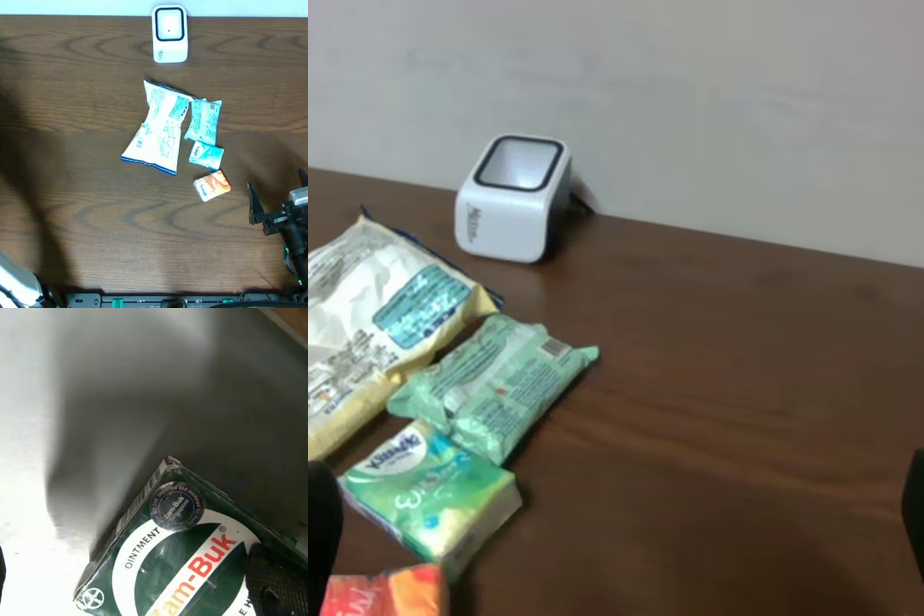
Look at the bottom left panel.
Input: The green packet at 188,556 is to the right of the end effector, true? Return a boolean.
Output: true
